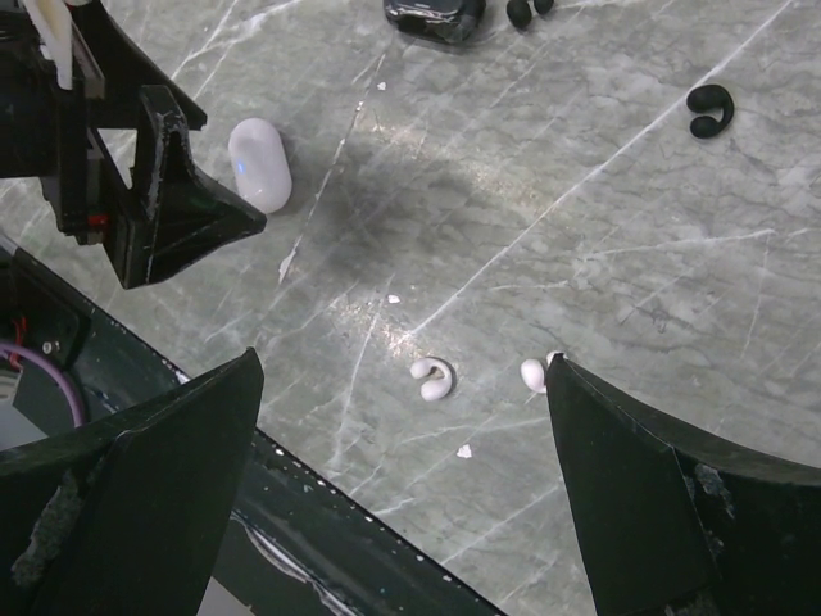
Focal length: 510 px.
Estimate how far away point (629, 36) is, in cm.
28.3
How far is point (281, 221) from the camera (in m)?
0.363
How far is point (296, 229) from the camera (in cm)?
35.8
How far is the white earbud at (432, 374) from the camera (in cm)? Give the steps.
Actual size ~ 2.7 cm
Opposite edges: (424, 358), (444, 397)
Apparent size = sqrt((444 - 424)**2 + (397 - 358)**2) = 44 px
Depth = focal length * actual size / apparent size = 510 * 2.7 / 44 = 31.3 cm
